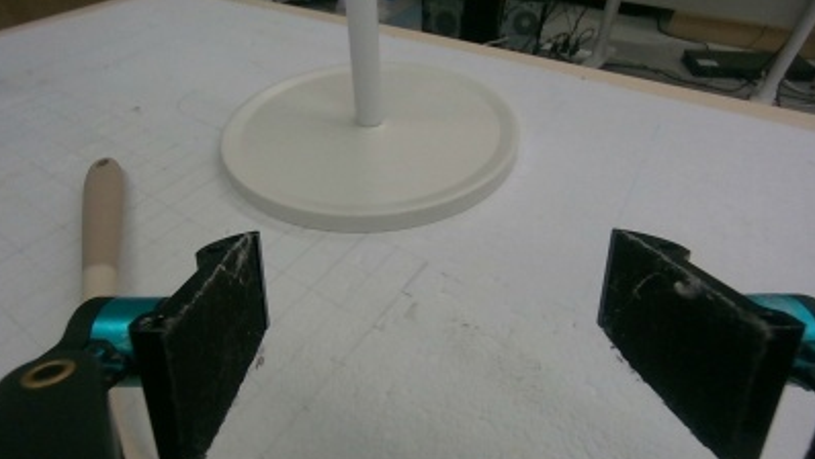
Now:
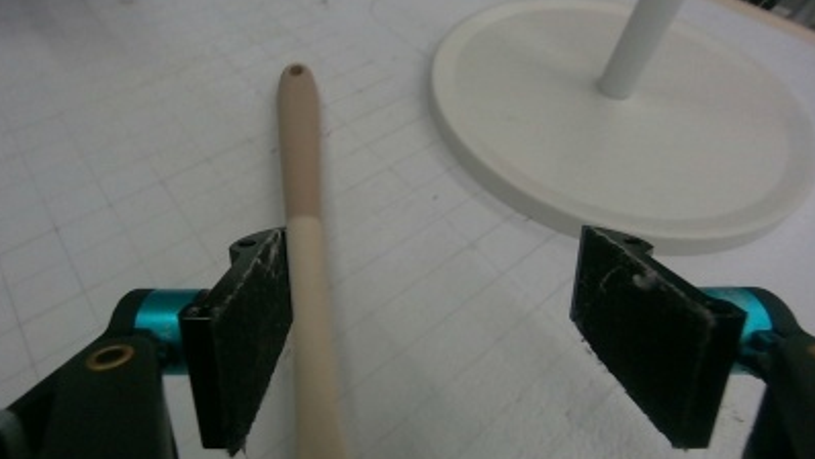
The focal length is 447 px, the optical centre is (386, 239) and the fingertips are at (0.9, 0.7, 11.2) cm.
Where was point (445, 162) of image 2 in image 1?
[236, 204]
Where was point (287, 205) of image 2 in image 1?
[83, 263]
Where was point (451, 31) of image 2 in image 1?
[239, 108]
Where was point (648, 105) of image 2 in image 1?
[394, 125]
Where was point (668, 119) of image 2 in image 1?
[412, 131]
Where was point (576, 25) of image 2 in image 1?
[340, 84]
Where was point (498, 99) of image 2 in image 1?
[276, 148]
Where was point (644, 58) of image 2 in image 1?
[373, 92]
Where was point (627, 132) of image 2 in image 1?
[379, 147]
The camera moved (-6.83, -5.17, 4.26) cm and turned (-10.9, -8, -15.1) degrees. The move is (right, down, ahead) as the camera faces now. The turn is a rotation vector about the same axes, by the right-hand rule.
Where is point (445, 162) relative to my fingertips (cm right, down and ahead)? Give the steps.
In image 1: (236, 204)
Lens distortion: small
With the camera's turn undone = (236, 204) rotated by (10.9, 8, 15.1) degrees = (323, 89)
Disparity in x = 323 - 445 = -122 px
Pixels from centre = 323 - 386 = -63 px
Depth = (focal length * move right - pixels from centre * move ahead) / disparity = (447 * (-6.83) - (-63) * 4.26) / (-122) = (-3053.01 - (-268.38)) / (-122) = -2784.63 / (-122) = 22.8 cm
Right of the camera = (x - centre x) * depth / focal length = (445 - 386) * 22.8 / 447 = 3.0 cm
Down from the camera = (y - centre y) * depth / focal length = (162 - 239) * 22.8 / 447 = -3.9 cm
Offset = (right, down, depth) - fingertips = (3.0, -3.9, 22.8) - (0.9, 0.7, 11.2) = (2.1, -4.6, 11.6) cm
If I closed now, would that point be between the fingertips? no
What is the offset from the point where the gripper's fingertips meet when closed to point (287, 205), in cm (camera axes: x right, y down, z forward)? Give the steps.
In image 1: (83, 263)
Lens distortion: small
With the camera's turn undone = (83, 263) rotated by (10.9, 8, 15.1) degrees = (175, 112)
Disparity in x = 175 - 287 = -112 px
Pixels from centre = 175 - 386 = -211 px
Depth = (focal length * move right - pixels from centre * move ahead) / disparity = (447 * (-6.83) - (-211) * 4.26) / (-112) = (-3053.01 - (-898.86)) / (-112) = -2154.15 / (-112) = 19.2 cm
Right of the camera = (x - centre x) * depth / focal length = (287 - 386) * 19.2 / 447 = -4.3 cm
Down from the camera = (y - centre y) * depth / focal length = (205 - 239) * 19.2 / 447 = -1.5 cm
Offset = (right, down, depth) - fingertips = (-4.3, -1.5, 19.2) - (0.9, 0.7, 11.2) = (-5.2, -2.2, 8.0) cm
If I closed now, would that point be between the fingertips? no
